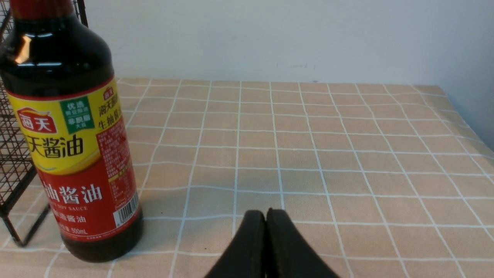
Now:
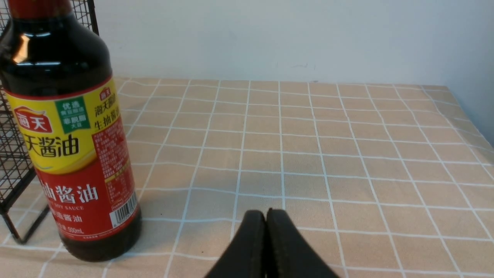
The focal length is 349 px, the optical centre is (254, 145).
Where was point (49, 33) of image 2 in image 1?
[51, 33]
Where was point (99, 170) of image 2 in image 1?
[103, 170]
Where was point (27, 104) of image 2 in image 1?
[31, 104]
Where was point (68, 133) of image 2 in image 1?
[73, 133]
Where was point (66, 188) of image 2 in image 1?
[70, 189]
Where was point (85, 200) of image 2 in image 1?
[89, 201]
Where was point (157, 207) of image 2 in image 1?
[157, 206]
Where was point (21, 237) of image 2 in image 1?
[22, 239]
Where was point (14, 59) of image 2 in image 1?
[16, 60]
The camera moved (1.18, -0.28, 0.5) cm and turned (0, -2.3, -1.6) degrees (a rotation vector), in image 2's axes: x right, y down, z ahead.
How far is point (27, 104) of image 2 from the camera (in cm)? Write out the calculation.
Same point in image 1: (31, 104)
Lens distortion: small
With the camera's turn undone = (31, 104) rotated by (0, 2.3, 1.6) degrees = (51, 99)
Disparity in x = 51 - 27 = 24 px
Pixels from centre = 51 - 254 = -203 px
Depth = (focal length · move right - pixels from centre · move ahead) / disparity = (349 · 1.18 - (-203) · 0.5) / 24 = (411.82 - (-101.5)) / 24 = 513.32 / 24 = 21.4 cm
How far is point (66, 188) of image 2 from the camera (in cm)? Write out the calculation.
Same point in image 1: (70, 189)
Lens distortion: small
With the camera's turn undone = (70, 189) rotated by (0, 2.3, 1.6) degrees = (86, 183)
Disparity in x = 86 - 66 = 20 px
Pixels from centre = 86 - 254 = -168 px
Depth = (focal length · move right - pixels from centre · move ahead) / disparity = (349 · 1.18 - (-168) · 0.5) / 20 = (411.82 - (-84)) / 20 = 495.82 / 20 = 24.8 cm
